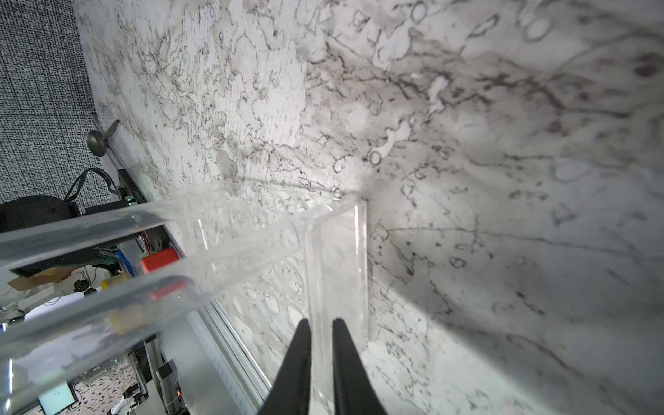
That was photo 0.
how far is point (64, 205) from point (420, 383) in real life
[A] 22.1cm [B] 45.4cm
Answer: B
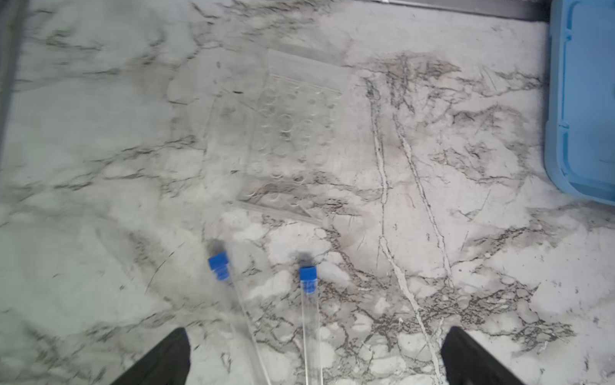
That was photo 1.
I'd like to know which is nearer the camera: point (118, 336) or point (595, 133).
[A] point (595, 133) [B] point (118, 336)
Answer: B
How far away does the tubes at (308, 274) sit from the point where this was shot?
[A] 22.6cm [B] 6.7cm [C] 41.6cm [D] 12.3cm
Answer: A
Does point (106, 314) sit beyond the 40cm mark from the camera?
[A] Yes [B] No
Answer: B
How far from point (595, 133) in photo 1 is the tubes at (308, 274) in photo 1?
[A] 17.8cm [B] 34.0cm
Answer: B
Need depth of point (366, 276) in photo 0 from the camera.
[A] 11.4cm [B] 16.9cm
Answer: A
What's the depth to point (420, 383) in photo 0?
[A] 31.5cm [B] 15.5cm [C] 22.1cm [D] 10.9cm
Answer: D
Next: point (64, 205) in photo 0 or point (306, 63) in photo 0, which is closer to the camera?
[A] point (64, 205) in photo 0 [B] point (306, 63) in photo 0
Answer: B
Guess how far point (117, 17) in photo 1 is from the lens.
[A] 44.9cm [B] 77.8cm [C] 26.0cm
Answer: C
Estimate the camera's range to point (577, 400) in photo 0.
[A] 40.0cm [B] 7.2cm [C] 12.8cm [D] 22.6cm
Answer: B
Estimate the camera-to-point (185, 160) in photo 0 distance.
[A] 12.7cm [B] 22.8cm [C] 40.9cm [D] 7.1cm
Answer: B
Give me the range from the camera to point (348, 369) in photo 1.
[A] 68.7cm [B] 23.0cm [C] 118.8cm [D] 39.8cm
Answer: B
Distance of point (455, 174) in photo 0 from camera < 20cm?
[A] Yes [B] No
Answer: A
